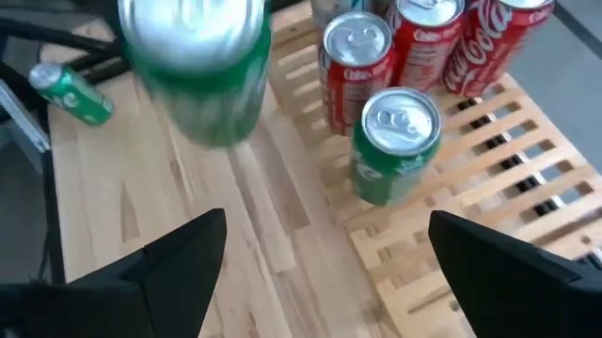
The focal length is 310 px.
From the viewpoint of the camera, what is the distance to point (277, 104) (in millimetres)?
578

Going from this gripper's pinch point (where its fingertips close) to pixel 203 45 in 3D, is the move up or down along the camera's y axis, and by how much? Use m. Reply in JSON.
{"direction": "up", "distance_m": 0.067}

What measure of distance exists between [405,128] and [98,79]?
2.229 ft

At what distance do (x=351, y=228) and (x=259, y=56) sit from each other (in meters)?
0.219

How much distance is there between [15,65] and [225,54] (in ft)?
2.280

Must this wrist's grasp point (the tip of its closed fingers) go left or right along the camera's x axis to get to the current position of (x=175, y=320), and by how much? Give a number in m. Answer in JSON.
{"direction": "left", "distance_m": 0.042}

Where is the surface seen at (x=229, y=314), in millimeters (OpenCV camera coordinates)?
(-116, 216, 452)

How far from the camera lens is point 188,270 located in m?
0.076

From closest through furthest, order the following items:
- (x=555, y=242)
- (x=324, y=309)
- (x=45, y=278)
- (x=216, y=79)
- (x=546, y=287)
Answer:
(x=546, y=287) < (x=216, y=79) < (x=555, y=242) < (x=324, y=309) < (x=45, y=278)

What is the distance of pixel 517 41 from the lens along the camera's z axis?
263 millimetres

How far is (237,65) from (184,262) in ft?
0.284

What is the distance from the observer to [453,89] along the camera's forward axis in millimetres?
341

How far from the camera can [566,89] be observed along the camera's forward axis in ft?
4.618

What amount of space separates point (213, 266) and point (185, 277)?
0.017m

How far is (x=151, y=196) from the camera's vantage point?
53.4 centimetres

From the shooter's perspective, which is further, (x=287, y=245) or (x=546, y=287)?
(x=287, y=245)

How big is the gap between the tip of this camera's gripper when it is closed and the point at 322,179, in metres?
0.228

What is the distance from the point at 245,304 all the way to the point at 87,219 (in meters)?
0.321

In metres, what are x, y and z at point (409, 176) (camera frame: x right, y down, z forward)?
(0.078, 0.005, 0.234)

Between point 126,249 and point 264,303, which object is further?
point 126,249

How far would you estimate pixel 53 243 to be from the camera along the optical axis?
519 millimetres

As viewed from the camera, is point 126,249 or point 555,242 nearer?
point 555,242

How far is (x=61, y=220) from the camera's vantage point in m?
0.534

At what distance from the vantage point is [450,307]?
0.279 meters

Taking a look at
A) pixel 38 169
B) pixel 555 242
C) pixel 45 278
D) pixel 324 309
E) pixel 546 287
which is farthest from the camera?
pixel 38 169

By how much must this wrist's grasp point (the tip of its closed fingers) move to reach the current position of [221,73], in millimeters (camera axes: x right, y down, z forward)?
(-46, -59, 19)

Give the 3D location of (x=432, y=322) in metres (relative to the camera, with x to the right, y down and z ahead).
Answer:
(0.114, 0.140, 0.276)
